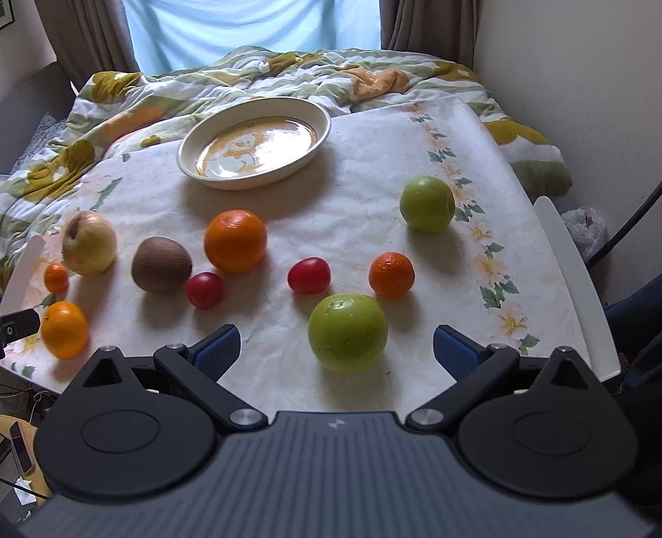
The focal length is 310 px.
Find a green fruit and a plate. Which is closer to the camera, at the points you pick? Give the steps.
Green fruit: pixel (348, 329), depth: about 18.2 cm
Plate: pixel (253, 142), depth: about 37.5 cm
Depths: 18.2 < 37.5
Closer to the camera: green fruit
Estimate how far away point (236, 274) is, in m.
0.260
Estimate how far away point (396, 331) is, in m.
0.223
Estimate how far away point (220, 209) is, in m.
0.312
